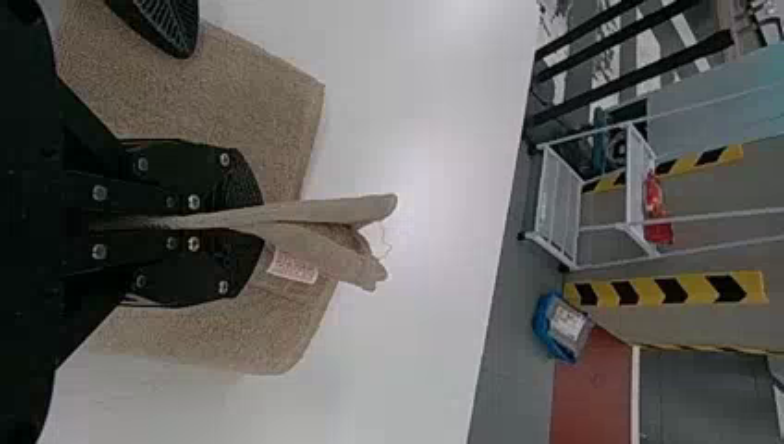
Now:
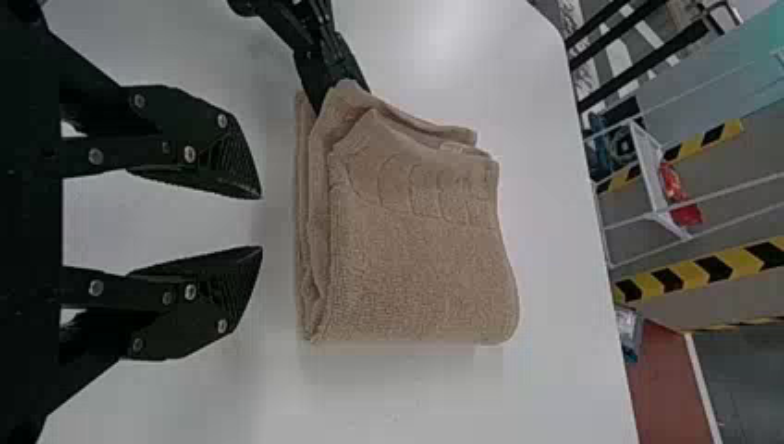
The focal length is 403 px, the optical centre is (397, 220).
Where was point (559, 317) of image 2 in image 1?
[408, 319]
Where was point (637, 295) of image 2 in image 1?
[592, 300]
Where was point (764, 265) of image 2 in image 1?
[720, 297]
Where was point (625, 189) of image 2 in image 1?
[611, 194]
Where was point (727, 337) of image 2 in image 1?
[674, 357]
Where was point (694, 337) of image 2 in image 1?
[641, 351]
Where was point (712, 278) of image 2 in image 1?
[667, 299]
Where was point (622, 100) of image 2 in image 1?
[636, 100]
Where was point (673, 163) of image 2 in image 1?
[662, 178]
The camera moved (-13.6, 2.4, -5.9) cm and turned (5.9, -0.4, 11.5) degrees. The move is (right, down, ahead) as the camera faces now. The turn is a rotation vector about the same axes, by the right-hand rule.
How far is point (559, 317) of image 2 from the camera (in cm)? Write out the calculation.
Match in image 1: (408, 319)
Lens distortion: small
Corrected for the turn = (408, 319) rotated by (-5.9, 0.4, -11.5) degrees = (436, 359)
Shift in x = 436 - 559 = -123 px
Pixels from centre = 436 - 397 = 39 px
Depth = (focal length × move right - pixels from centre × move ahead) / shift = (403 × (-13.6) - 39 × (-5.9)) / (-123) = (-5480.8 - (-230.1)) / (-123) = -5250.7 / (-123) = 42.7 cm
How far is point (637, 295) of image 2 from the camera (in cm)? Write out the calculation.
Match in image 1: (592, 300)
Lens distortion: small
Corrected for the turn = (592, 300) rotated by (-5.9, 0.4, -11.5) degrees = (616, 302)
Shift in x = 616 - 637 = -21 px
Pixels from centre = 616 - 397 = 219 px
Depth = (focal length × move right - pixels from centre × move ahead) / shift = (403 × (-13.6) - 219 × (-5.9)) / (-21) = (-5480.8 - (-1292.1)) / (-21) = -4188.7 / (-21) = 199.5 cm
